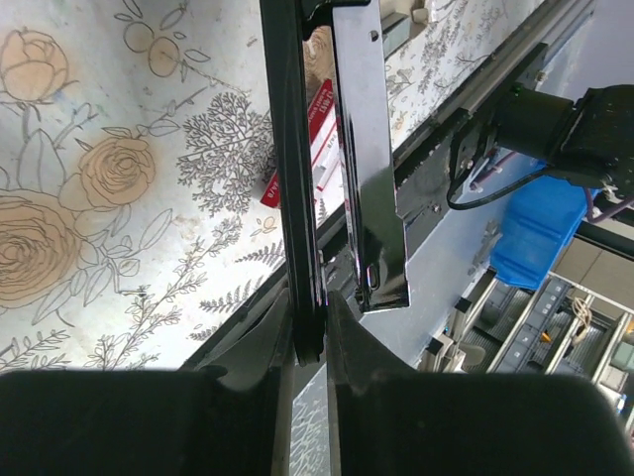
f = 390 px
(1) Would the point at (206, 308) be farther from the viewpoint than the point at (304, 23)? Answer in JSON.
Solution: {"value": true}
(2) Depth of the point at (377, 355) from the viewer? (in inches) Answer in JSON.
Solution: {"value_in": 3.2}
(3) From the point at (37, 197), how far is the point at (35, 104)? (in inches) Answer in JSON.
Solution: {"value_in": 1.1}
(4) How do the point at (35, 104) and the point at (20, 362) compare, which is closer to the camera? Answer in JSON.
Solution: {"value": "point at (35, 104)"}
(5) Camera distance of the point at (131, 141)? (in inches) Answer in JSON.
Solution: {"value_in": 5.3}
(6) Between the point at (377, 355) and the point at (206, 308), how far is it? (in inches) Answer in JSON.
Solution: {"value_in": 5.7}
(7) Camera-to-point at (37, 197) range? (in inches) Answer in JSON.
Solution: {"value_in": 4.7}
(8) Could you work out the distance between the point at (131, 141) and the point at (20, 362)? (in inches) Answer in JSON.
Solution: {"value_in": 3.6}
